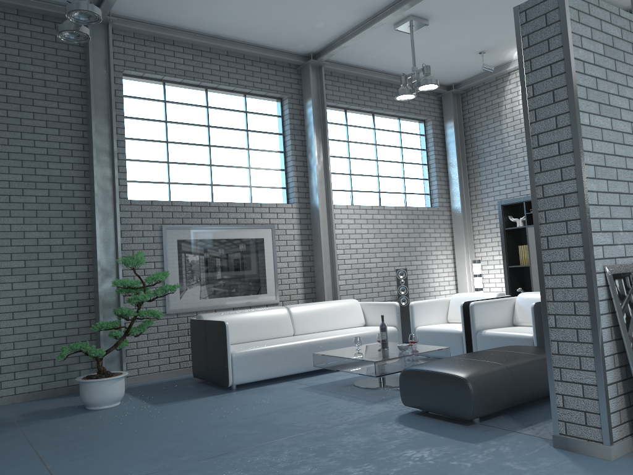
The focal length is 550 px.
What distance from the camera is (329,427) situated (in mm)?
3715

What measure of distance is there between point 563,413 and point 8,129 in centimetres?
546

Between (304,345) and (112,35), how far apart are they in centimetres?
405

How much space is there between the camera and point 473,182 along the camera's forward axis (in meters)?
8.99

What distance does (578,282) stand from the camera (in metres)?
2.89

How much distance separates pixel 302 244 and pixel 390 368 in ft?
10.1

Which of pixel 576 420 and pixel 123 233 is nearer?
pixel 576 420

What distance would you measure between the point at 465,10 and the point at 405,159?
2.85 metres

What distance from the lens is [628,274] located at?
3.02m

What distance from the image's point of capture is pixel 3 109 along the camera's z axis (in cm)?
546

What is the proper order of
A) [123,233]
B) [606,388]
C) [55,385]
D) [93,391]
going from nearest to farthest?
[606,388]
[93,391]
[55,385]
[123,233]

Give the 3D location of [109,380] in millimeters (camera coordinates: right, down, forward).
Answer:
(-1789, 1238, 4744)

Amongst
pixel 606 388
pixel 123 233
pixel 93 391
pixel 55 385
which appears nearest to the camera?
pixel 606 388

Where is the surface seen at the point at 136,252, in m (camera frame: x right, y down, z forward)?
(-2.00, 0.17, 6.08)

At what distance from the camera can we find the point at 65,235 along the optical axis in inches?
224

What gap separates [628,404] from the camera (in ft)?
9.56

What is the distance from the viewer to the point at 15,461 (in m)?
3.41

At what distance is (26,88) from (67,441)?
3667 millimetres

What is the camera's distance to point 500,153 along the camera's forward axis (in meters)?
8.56

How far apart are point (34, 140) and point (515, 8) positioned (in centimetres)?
471

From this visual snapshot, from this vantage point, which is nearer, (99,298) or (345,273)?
(99,298)

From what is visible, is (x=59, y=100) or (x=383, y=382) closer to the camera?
(x=383, y=382)

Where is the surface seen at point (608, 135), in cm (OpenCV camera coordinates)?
(163, -57, 307)
